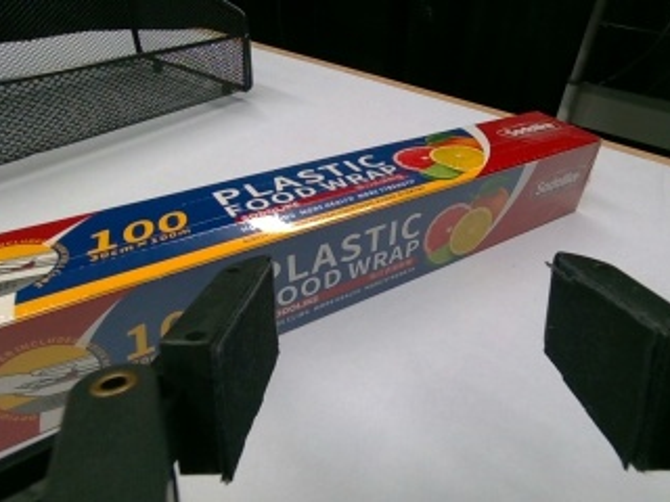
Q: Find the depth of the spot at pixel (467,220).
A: 24.2 cm.
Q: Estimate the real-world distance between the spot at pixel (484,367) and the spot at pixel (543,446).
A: 4.1 cm.
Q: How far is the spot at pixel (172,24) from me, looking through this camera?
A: 46.7 cm.
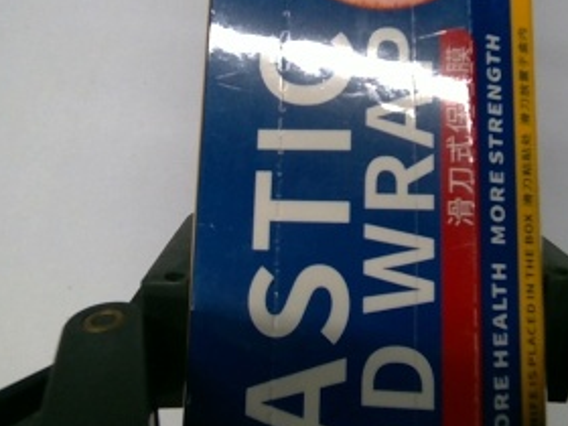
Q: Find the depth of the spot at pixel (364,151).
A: 7.1 cm.
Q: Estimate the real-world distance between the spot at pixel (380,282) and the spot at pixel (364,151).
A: 2.1 cm.
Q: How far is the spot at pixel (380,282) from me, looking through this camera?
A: 6.9 cm.
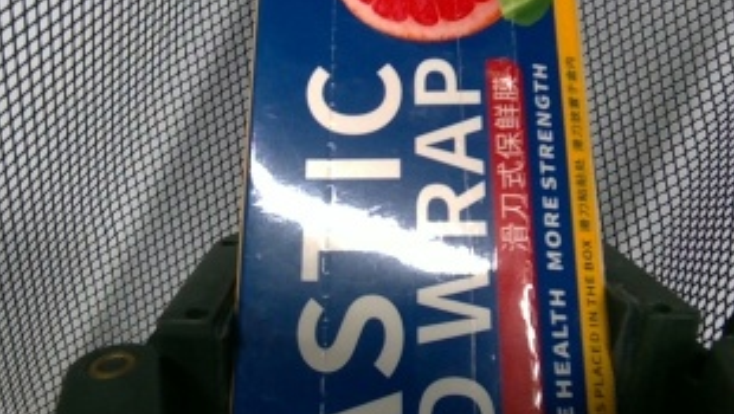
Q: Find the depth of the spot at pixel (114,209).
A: 19.3 cm.
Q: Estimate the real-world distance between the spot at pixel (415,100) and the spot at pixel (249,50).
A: 12.4 cm.
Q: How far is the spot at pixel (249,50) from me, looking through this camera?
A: 19.0 cm.
